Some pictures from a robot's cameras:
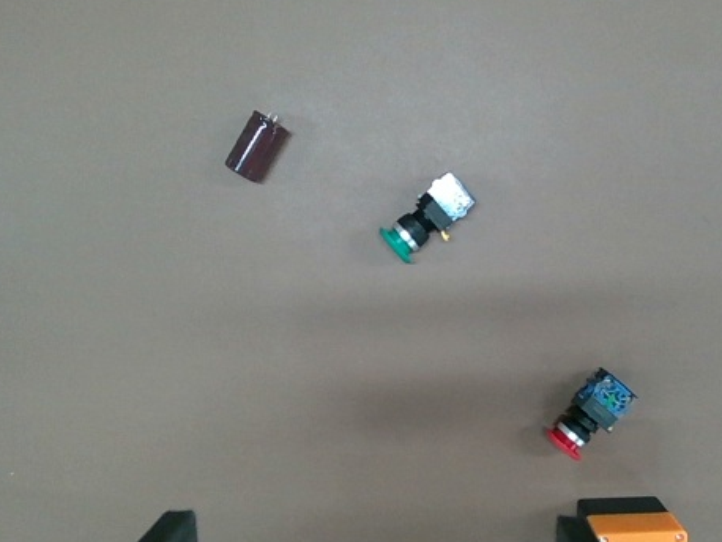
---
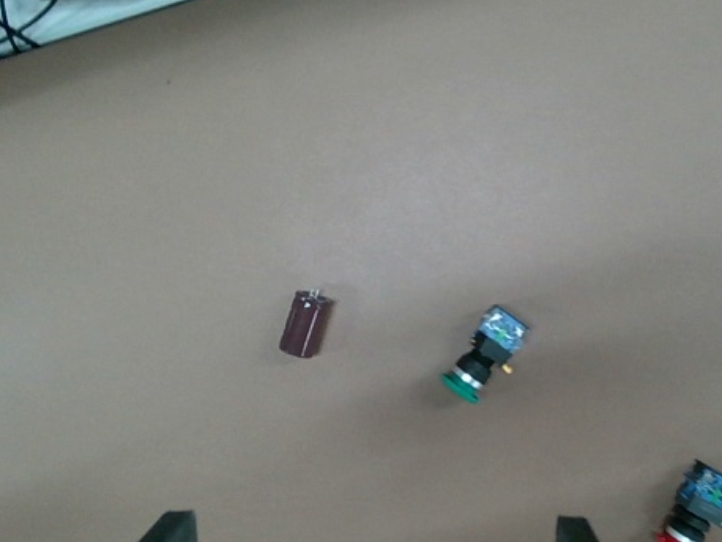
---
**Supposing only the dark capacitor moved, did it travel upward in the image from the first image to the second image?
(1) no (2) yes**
(1)

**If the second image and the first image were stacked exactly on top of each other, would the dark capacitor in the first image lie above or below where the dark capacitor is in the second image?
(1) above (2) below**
(1)

